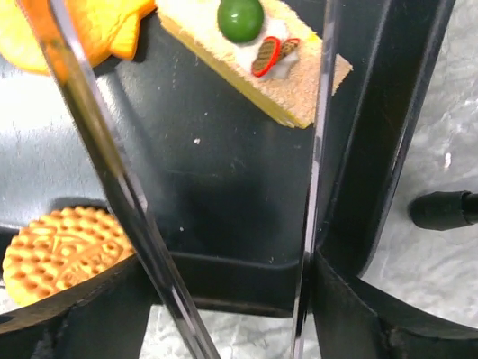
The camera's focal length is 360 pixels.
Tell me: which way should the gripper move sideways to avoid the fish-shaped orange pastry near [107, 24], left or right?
right

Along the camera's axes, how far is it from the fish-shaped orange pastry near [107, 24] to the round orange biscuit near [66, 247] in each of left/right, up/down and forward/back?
0.021 m left, 0.080 m down, 0.013 m forward

